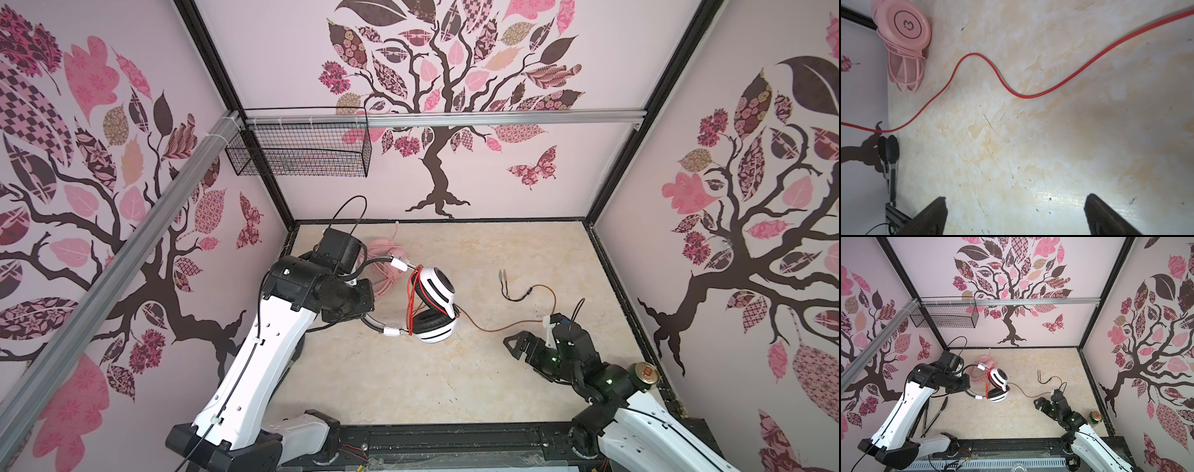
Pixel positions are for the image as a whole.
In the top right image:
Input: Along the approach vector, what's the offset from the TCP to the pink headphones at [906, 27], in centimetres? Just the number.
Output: 31.8
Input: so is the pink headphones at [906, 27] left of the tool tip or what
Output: yes
